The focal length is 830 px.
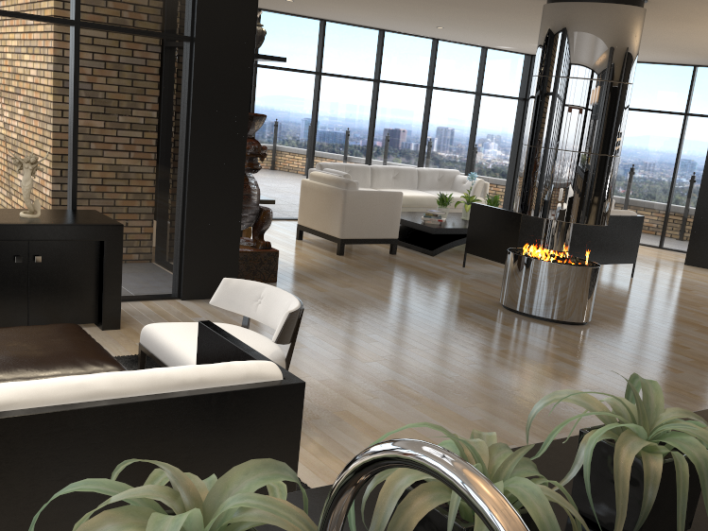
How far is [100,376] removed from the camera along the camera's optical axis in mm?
2565

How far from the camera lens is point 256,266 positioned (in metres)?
7.64

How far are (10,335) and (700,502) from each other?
3290 millimetres

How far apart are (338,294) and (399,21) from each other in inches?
182

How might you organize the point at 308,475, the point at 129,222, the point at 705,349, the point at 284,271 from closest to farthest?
the point at 308,475
the point at 129,222
the point at 705,349
the point at 284,271

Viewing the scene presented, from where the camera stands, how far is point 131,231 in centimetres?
654

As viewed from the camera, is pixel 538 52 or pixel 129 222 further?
pixel 538 52

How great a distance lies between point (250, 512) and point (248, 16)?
6.15 meters

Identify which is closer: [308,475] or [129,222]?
[308,475]

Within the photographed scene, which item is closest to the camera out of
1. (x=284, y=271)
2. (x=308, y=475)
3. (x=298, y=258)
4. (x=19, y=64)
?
(x=308, y=475)

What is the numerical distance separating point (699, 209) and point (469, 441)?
11217 millimetres

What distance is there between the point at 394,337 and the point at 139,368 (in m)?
2.31

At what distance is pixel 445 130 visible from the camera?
1313 cm

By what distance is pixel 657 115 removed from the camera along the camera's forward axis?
42.0ft

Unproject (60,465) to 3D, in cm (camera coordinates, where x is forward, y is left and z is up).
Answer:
(243, 86, -59)

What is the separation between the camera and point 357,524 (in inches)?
49.7

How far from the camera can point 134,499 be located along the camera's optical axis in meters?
0.92

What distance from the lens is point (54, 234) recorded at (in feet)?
17.8

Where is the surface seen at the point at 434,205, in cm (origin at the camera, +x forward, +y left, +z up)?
(1206, -116, 86)

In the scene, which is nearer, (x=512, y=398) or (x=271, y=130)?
(x=512, y=398)

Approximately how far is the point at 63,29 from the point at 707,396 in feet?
16.9

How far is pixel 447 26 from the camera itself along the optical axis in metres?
10.8

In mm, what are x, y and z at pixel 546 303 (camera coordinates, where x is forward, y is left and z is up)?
(7314, -1696, -338)
